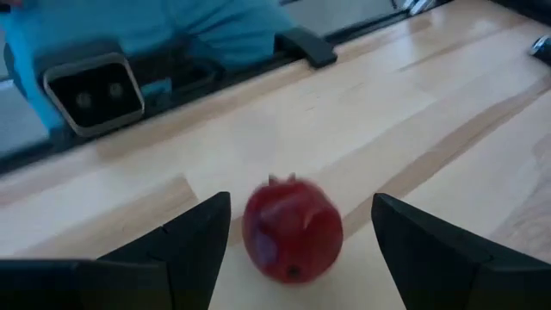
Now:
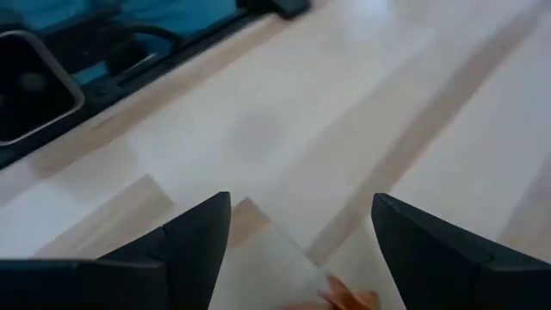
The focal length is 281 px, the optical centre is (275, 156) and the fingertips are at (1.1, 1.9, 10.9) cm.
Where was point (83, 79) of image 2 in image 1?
[145, 92]
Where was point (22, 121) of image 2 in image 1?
[97, 115]
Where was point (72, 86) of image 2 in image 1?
[139, 96]
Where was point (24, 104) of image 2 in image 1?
[104, 104]
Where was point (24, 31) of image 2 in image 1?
[121, 56]
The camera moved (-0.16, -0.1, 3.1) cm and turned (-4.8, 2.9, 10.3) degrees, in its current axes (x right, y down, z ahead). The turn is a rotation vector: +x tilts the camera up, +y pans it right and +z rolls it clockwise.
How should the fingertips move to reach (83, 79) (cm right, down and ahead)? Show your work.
In image 1: (145, 92)
Lens distortion: small
With the camera's turn undone = (145, 92) rotated by (4.8, -2.9, -10.3) degrees = (113, 92)
Shift in x = 113 − 83 = 30 px
Pixels from centre = 113 − 275 = -162 px
Depth = (focal length × move right − pixels from centre × move ahead) ÷ shift = (281 × (-0.16) − (-162) × 3.1) ÷ 30 = (-44.96 − (-502.2)) ÷ 30 = 457.24 ÷ 30 = 15.2 cm
Right of the camera = (x − centre x) × depth ÷ focal length = (83 − 275) × 15.2 ÷ 281 = -10.4 cm
Down from the camera = (y − centre y) × depth ÷ focal length = (79 − 156) × 15.2 ÷ 281 = -4.2 cm
Offset = (right, down, depth) − fingertips = (-10.4, -4.2, 15.2) − (1.1, 1.9, 10.9) = (-11.5, -6.1, 4.3) cm
Would the fingertips close on that exact spot? no
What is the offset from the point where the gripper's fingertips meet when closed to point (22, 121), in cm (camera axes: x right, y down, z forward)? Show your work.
In image 1: (97, 115)
Lens distortion: small
With the camera's turn undone = (97, 115) rotated by (4.8, -2.9, -10.3) degrees = (67, 124)
Shift in x = 67 − 22 = 45 px
Pixels from centre = 67 − 275 = -208 px
Depth = (focal length × move right − pixels from centre × move ahead) ÷ shift = (281 × (-0.16) − (-208) × 3.1) ÷ 45 = (-44.96 − (-644.8)) ÷ 45 = 599.84 ÷ 45 = 13.3 cm
Right of the camera = (x − centre x) × depth ÷ focal length = (22 − 275) × 13.3 ÷ 281 = -12.0 cm
Down from the camera = (y − centre y) × depth ÷ focal length = (121 − 156) × 13.3 ÷ 281 = -1.7 cm
Offset = (right, down, depth) − fingertips = (-12.0, -1.7, 13.3) − (1.1, 1.9, 10.9) = (-13.1, -3.6, 2.4) cm
Would the fingertips close on that exact spot? no
